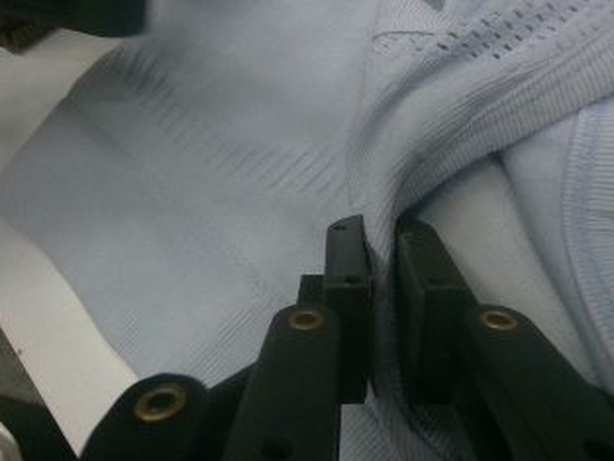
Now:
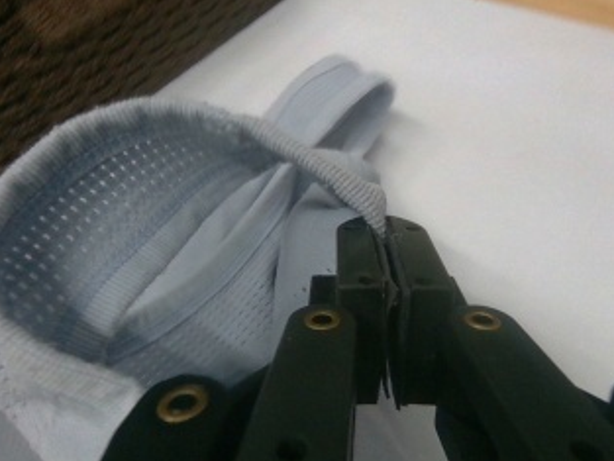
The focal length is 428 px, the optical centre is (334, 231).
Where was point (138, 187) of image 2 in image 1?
out of view
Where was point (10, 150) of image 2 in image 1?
out of view
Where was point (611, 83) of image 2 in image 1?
out of view
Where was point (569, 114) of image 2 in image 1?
out of view
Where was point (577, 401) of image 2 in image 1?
on the gripper
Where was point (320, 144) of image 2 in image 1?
out of view
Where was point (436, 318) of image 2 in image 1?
on the gripper
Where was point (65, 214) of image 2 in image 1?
out of view
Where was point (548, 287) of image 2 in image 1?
out of view
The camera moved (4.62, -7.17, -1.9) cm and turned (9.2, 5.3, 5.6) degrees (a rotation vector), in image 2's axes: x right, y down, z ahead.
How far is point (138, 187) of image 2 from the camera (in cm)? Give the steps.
In image 1: out of view, so can't triangulate
Depth ≈ 15.7 cm
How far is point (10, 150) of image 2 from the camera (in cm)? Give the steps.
In image 1: out of view, so can't triangulate
Depth ≈ 26.5 cm
